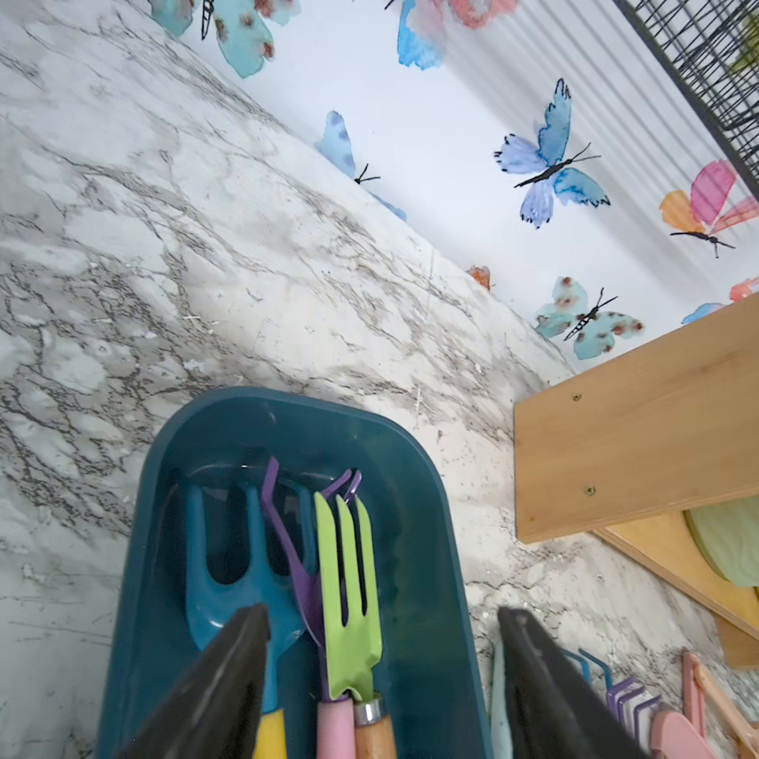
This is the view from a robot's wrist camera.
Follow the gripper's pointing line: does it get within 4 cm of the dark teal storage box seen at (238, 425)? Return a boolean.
false

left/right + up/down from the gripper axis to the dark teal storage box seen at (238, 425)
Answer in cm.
7.6 cm left and 3.3 cm down

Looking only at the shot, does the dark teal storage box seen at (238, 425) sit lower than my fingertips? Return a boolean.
false

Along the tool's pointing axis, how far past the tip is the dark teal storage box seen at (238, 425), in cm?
approx. 13.3 cm

